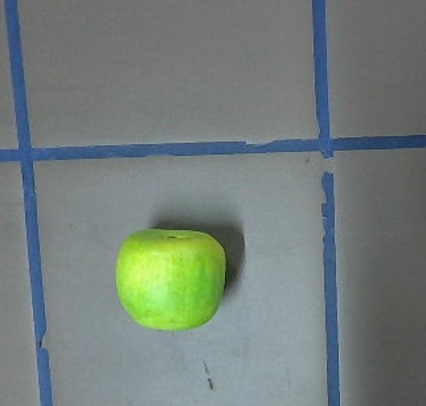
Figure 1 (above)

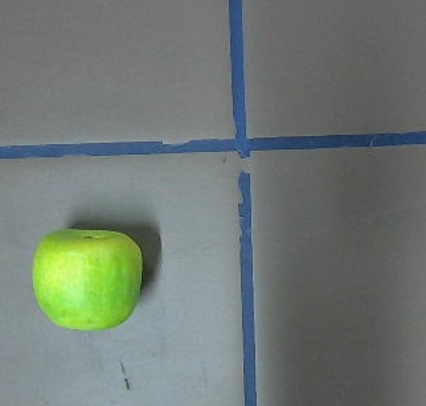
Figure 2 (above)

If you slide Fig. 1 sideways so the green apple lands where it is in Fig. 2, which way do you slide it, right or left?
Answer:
left
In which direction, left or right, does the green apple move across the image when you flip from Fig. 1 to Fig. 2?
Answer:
left
